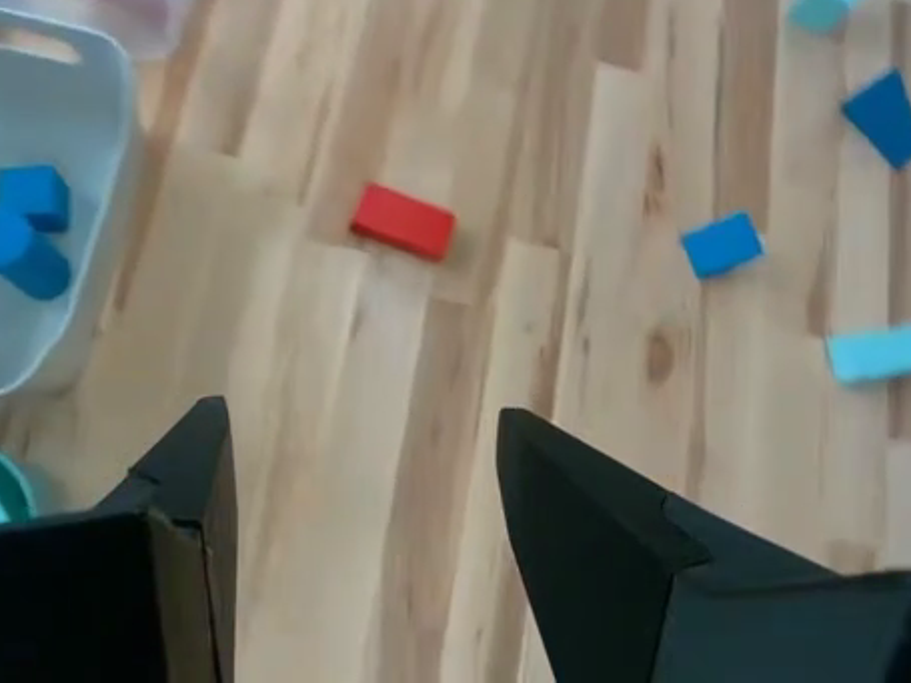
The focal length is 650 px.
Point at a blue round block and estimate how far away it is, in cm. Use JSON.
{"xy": [11, 249], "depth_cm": 32.3}
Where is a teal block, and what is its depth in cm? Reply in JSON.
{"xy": [883, 353], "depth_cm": 40.7}
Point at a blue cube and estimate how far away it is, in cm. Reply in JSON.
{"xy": [33, 195], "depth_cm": 36.1}
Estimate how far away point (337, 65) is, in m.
0.433
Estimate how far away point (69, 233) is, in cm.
38.7
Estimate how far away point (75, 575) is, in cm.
3.9
